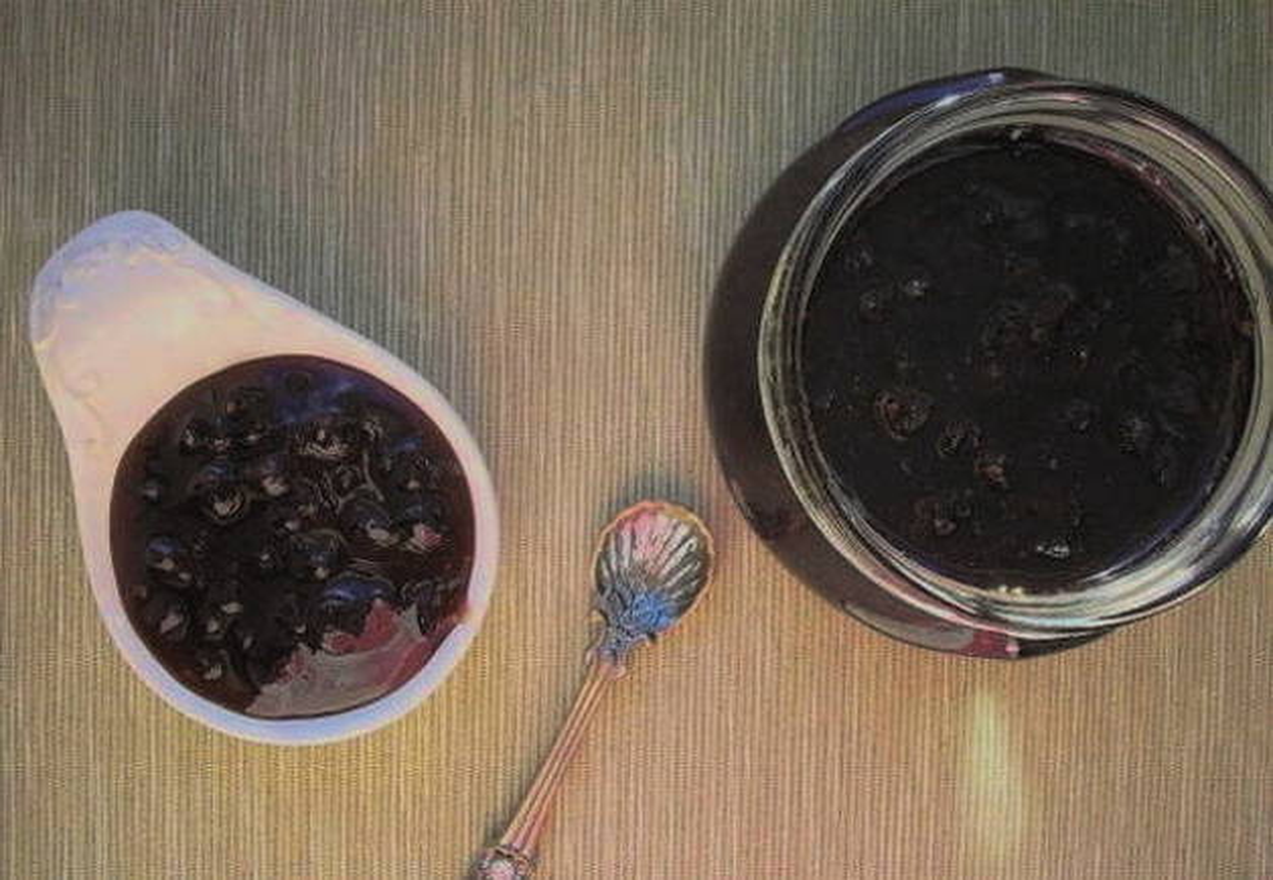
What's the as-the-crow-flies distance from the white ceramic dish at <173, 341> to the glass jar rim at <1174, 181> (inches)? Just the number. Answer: 6.5
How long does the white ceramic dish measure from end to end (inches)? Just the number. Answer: 3.8
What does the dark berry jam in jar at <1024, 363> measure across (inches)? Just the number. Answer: 2.7
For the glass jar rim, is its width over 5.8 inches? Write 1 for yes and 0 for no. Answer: 0
